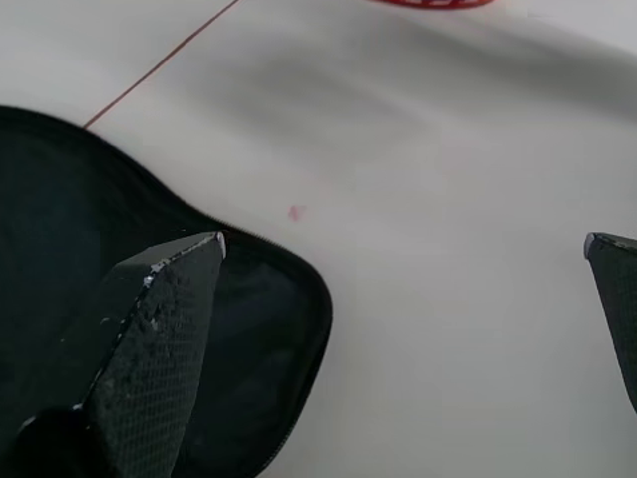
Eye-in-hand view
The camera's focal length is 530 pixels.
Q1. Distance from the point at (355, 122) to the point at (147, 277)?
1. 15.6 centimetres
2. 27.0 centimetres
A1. 2. 27.0 centimetres

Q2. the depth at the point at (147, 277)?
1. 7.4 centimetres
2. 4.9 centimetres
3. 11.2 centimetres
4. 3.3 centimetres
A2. 1. 7.4 centimetres

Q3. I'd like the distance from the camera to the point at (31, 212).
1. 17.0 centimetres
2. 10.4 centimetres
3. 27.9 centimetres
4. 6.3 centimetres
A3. 3. 27.9 centimetres

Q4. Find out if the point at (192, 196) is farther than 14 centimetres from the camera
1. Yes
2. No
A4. 1. Yes

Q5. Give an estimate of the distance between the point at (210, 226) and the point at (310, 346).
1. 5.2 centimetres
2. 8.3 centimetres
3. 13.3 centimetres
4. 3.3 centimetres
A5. 2. 8.3 centimetres

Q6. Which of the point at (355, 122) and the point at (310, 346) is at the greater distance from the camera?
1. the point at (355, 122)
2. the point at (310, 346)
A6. 1. the point at (355, 122)

